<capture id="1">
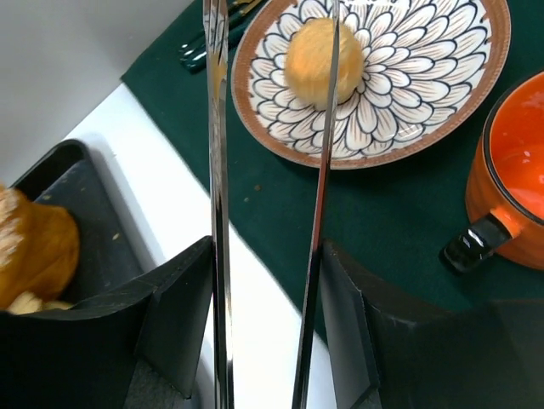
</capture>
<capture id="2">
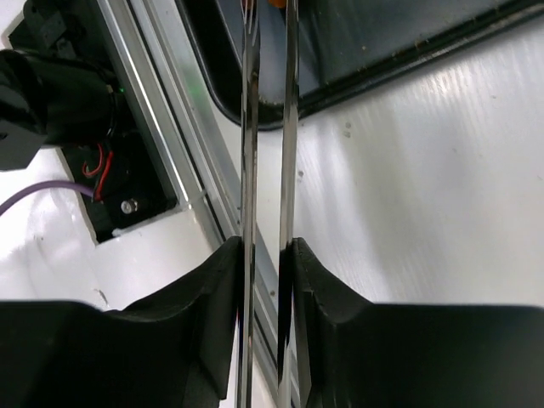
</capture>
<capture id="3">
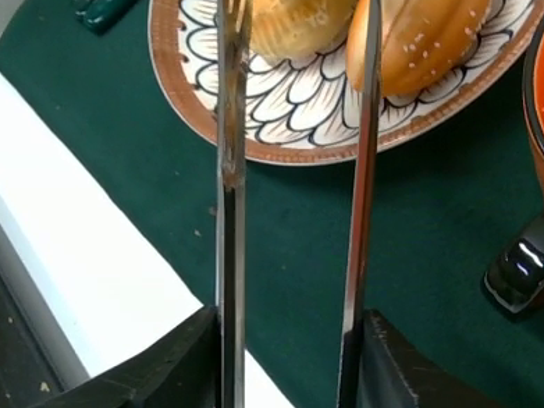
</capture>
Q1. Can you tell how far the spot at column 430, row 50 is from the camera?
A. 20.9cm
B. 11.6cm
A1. A. 20.9cm

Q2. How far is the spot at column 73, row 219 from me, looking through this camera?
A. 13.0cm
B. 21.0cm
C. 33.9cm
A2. C. 33.9cm

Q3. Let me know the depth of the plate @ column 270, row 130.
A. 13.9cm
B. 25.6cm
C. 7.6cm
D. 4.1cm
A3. B. 25.6cm

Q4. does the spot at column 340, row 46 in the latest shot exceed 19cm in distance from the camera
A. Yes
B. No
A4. A. Yes

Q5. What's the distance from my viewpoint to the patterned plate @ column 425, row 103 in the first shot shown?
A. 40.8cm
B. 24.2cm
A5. B. 24.2cm

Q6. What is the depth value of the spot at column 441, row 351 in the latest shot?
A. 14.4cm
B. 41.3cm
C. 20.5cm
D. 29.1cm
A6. C. 20.5cm

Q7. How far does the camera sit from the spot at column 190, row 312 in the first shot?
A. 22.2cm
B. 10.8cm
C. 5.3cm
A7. B. 10.8cm

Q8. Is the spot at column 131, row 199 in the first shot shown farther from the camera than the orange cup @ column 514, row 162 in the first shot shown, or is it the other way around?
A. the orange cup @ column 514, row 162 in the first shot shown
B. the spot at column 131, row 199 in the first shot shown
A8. B. the spot at column 131, row 199 in the first shot shown

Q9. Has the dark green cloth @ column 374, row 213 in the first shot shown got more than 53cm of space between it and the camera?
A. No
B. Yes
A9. A. No

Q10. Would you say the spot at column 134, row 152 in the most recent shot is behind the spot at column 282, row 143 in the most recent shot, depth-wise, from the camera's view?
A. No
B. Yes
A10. B. Yes

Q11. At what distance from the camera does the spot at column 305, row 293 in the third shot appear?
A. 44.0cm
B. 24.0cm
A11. B. 24.0cm

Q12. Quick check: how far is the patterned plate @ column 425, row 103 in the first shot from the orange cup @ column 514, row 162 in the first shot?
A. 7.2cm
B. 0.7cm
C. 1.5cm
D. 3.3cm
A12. A. 7.2cm

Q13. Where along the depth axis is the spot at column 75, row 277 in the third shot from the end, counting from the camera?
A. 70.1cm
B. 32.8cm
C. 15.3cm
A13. B. 32.8cm

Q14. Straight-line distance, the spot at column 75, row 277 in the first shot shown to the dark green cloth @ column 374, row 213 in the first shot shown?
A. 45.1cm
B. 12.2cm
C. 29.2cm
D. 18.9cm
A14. C. 29.2cm

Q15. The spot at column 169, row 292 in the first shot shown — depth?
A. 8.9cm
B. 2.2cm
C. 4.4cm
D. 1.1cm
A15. A. 8.9cm

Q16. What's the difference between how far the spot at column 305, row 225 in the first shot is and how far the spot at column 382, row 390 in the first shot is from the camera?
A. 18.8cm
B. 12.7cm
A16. A. 18.8cm

